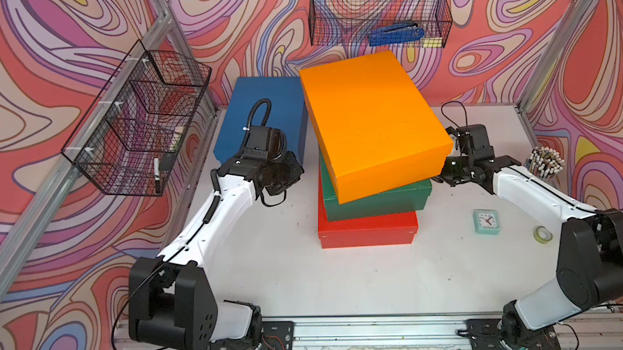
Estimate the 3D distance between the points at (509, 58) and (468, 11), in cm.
24.6
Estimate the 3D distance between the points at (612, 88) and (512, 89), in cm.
40.0
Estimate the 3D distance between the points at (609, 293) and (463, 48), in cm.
82.1
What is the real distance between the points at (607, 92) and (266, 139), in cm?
87.4
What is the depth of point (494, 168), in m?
0.64
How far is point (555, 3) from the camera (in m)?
0.97
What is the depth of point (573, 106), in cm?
99.3
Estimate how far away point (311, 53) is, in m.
1.10
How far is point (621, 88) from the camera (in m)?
0.81
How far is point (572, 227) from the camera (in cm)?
46.1
